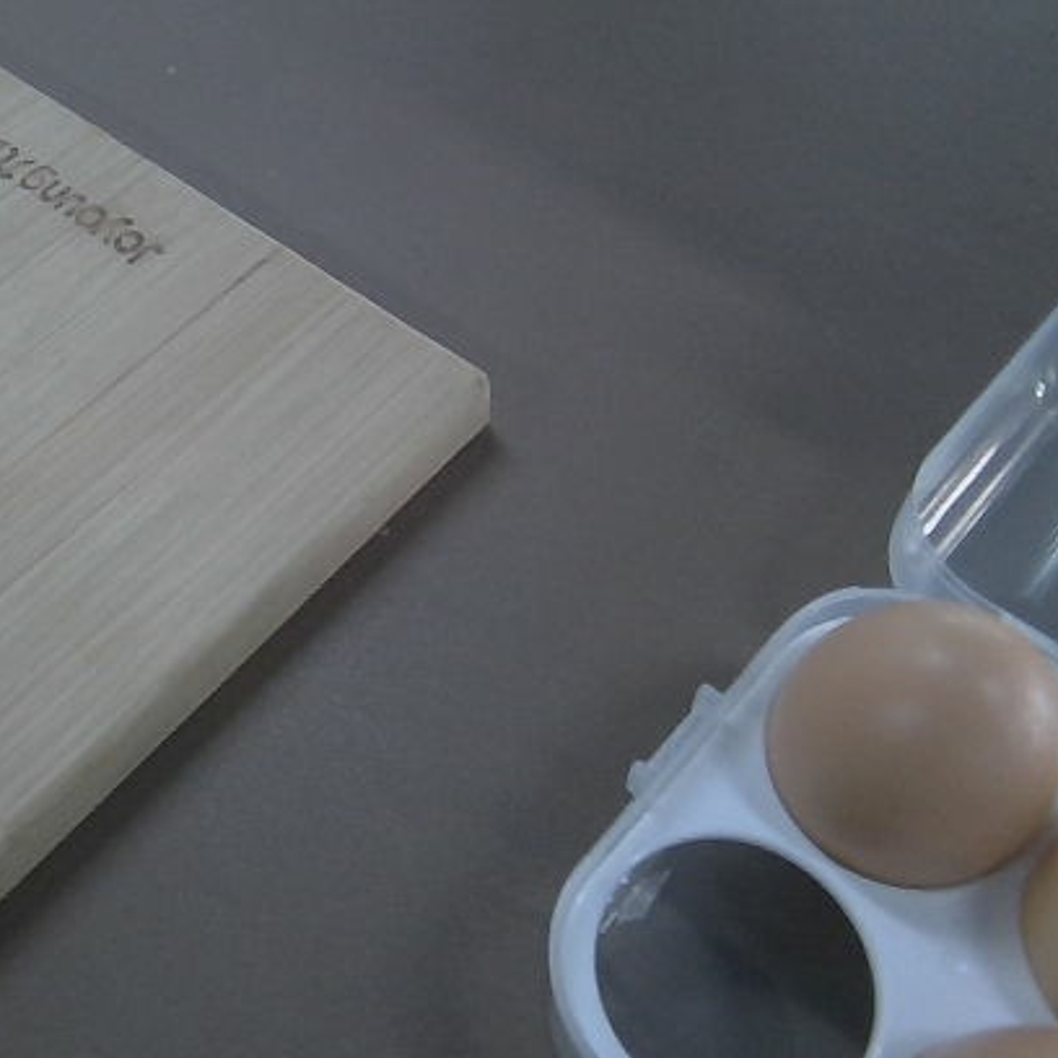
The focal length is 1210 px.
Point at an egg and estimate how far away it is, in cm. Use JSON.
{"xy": [916, 735], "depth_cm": 17.7}
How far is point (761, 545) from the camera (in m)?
0.260
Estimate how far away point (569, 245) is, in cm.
31.0
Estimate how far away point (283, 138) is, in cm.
33.8
